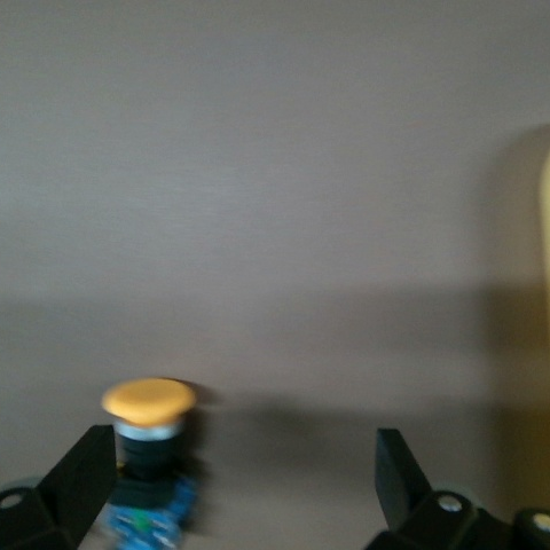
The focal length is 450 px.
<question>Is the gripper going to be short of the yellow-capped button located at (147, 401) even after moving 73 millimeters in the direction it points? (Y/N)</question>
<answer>N.</answer>
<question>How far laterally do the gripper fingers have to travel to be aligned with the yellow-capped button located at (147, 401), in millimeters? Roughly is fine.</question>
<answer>left 49</answer>
